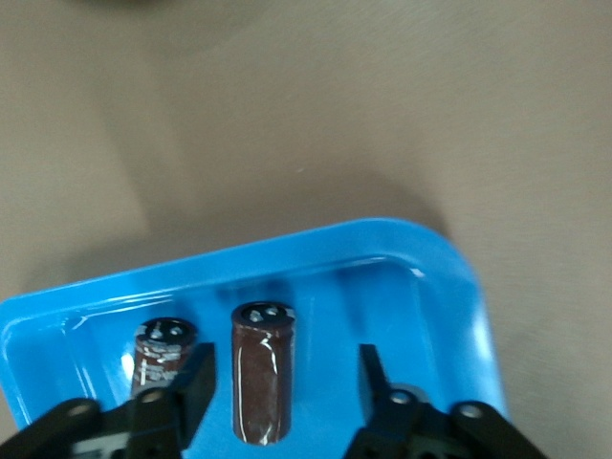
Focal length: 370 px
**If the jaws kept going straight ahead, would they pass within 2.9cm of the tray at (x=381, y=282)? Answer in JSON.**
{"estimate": false}

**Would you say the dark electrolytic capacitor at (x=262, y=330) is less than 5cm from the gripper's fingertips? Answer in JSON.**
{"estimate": true}

